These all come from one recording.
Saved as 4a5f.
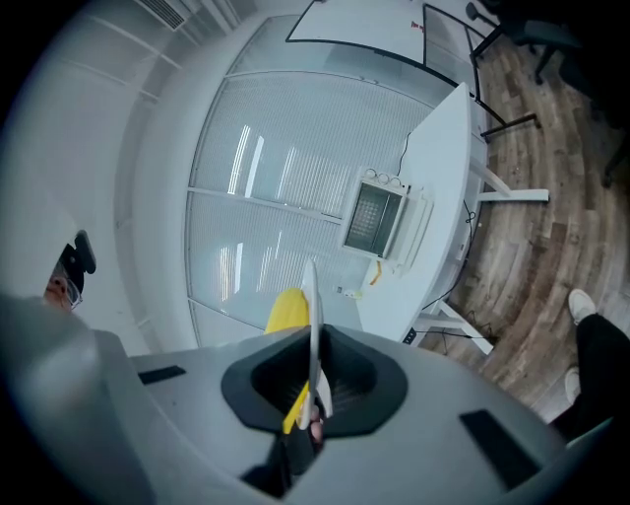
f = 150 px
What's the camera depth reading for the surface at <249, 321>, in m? Somewhere near 1.259 metres.
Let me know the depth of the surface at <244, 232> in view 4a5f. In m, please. Looks like 1.064 metres.
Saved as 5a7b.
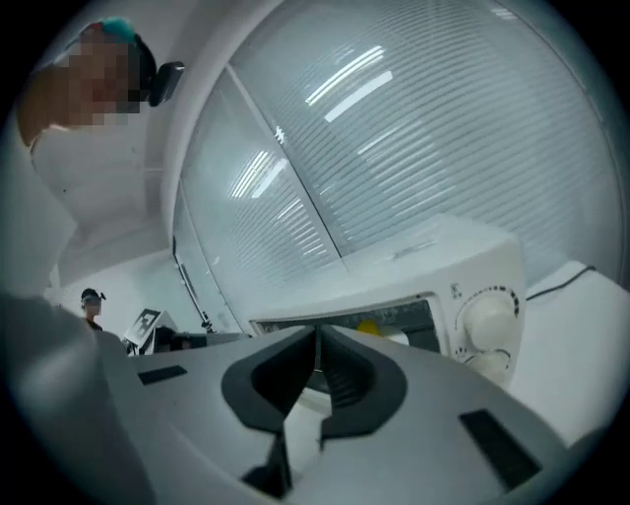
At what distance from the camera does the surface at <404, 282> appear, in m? I'd estimate 0.103 metres.
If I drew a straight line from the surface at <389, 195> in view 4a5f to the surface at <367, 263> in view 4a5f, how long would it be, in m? Around 0.504 metres, point to point.
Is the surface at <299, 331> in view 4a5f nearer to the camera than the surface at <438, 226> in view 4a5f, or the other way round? The surface at <299, 331> in view 4a5f sits closer.
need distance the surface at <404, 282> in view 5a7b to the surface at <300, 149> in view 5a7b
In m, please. My estimate is 0.490 metres.
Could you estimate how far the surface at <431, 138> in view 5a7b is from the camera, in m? Around 0.244 metres.
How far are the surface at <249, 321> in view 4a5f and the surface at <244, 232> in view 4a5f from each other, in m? My estimate is 0.835 metres.
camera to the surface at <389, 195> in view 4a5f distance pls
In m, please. Depth: 0.693 metres.
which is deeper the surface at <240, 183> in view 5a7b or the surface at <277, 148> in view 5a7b the surface at <240, 183> in view 5a7b
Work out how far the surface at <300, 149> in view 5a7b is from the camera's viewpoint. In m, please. 0.422 metres.
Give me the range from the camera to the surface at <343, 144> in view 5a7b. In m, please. 0.356 metres or so.
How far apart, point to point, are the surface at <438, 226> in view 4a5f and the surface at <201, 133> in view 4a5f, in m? 1.757 metres or so.
